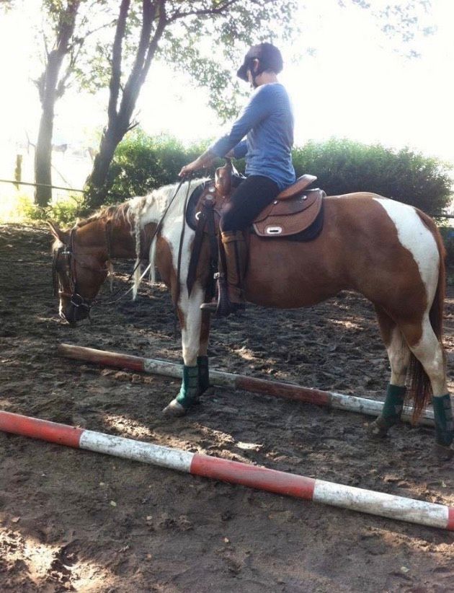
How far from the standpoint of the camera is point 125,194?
1341cm

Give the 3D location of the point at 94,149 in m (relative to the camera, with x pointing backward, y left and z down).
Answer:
(-15.89, 4.30, -4.77)

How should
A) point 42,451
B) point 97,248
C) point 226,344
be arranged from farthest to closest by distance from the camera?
point 226,344 > point 97,248 > point 42,451

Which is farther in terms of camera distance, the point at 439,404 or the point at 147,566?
the point at 439,404

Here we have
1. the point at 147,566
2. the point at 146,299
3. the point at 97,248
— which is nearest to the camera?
the point at 147,566

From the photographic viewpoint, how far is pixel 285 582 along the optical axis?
226 centimetres

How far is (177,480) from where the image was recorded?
3.07 metres

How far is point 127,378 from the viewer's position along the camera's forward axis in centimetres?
477

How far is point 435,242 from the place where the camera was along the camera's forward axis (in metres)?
3.40

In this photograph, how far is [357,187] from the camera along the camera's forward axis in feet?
39.6

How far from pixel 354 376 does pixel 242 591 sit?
3309 millimetres

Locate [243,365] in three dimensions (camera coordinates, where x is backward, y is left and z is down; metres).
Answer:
(-5.38, -0.19, 0.76)

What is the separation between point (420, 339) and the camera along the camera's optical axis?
135 inches

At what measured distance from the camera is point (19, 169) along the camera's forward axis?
20.7 meters

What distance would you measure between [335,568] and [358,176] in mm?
10871

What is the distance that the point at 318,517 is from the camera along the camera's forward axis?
9.14ft

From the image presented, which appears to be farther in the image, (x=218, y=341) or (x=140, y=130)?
(x=140, y=130)

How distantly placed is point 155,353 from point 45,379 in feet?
4.43

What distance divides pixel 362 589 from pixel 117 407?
245 cm

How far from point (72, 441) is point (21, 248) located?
8594 mm

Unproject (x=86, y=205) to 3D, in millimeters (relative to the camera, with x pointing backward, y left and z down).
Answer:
(-12938, 3712, -2395)

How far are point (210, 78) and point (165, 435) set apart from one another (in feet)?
44.2

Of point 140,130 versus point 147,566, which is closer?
point 147,566
